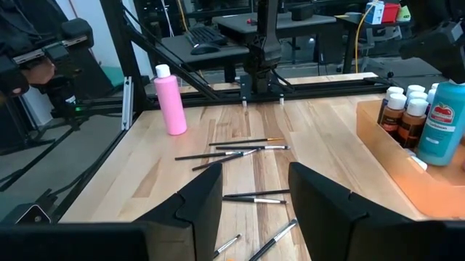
**Question:** Starting from the middle of the photo, should the arm slide right or left to avoid the blue bottle at (443,131)?
**Answer:** left

**Question:** Which direction word would guide someone correctly about where the pink bottle at (167,87) is relative to the blue bottle at (443,131), left or right?
**Answer:** left

**Question:** As the camera sees it, are both 'the gripper isn't right of the pink bottle at (167,87)' and 'the pink bottle at (167,87) isn't left of the gripper' true?
**Answer:** no

